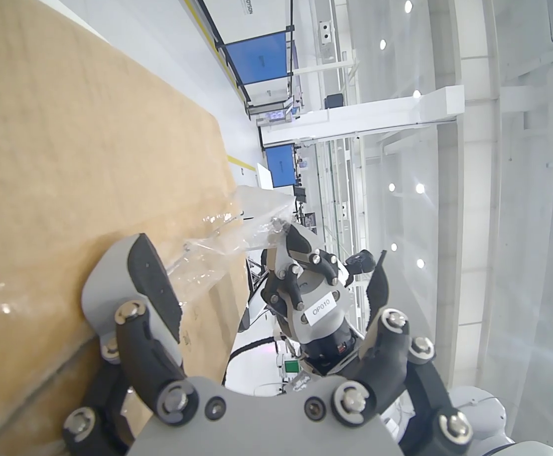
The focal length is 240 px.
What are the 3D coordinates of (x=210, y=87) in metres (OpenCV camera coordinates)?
(-0.828, -1.765, 2.992)

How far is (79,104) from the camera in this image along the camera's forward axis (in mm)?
89

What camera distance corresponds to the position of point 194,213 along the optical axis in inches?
7.19

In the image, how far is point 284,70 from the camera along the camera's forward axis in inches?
178.56

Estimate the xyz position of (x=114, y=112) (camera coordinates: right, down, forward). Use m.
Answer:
(-0.077, -0.055, 0.109)

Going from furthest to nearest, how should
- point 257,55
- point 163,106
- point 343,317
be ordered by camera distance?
1. point 257,55
2. point 343,317
3. point 163,106

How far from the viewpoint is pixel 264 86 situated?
16.781 feet

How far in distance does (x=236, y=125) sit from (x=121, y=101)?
4550 millimetres

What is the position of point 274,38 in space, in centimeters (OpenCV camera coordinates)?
(-4.0, -279.1, 353.6)

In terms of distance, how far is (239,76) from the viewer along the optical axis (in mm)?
4499

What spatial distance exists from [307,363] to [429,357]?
7.75 inches

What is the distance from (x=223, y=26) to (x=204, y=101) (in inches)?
51.49

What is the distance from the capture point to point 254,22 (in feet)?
10.342

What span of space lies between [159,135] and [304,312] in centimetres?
18.0

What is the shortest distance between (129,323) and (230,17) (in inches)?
158.37

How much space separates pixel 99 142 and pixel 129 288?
6.6 cm

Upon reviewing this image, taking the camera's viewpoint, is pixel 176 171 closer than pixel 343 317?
Yes

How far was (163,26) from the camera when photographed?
188.1 cm

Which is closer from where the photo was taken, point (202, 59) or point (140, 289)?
point (140, 289)

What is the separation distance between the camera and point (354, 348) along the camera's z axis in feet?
0.767

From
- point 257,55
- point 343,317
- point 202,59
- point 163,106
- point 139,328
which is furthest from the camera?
point 257,55

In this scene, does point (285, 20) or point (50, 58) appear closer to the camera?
point (50, 58)

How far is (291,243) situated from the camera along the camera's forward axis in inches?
8.84
